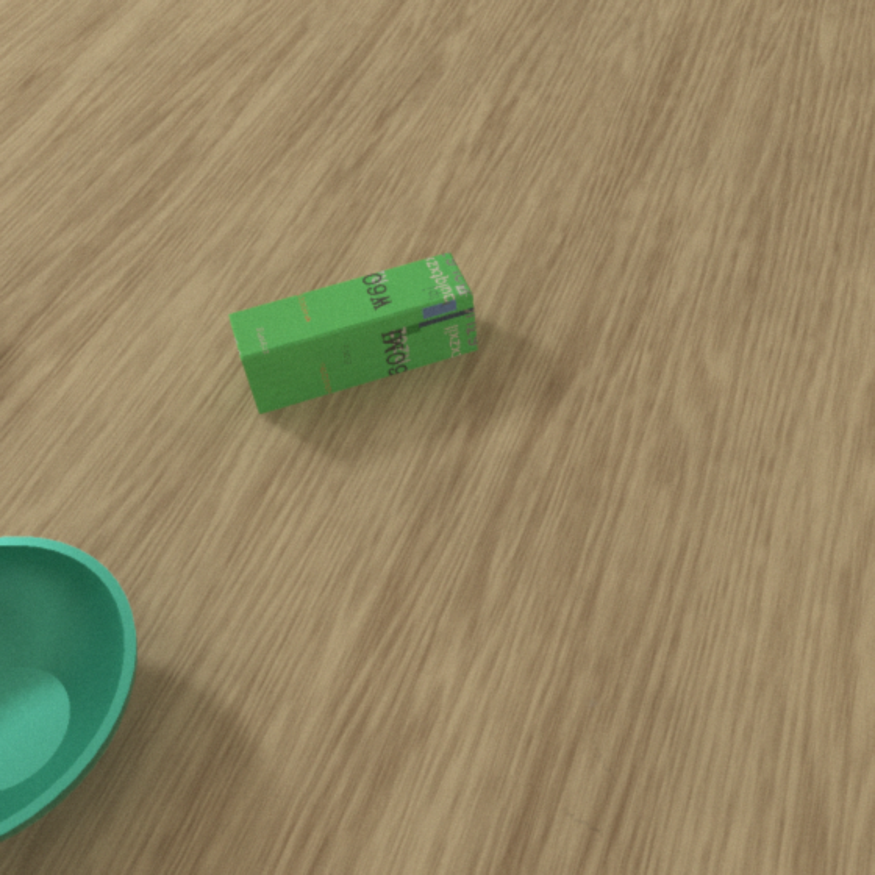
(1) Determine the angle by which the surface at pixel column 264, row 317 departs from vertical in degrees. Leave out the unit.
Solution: 90
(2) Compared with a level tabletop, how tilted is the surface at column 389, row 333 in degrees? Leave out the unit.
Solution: 90
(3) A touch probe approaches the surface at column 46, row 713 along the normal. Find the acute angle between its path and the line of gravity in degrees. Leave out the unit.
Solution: 0
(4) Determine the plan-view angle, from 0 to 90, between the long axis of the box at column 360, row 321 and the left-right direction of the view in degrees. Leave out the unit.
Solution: 18
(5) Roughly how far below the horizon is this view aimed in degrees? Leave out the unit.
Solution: 49
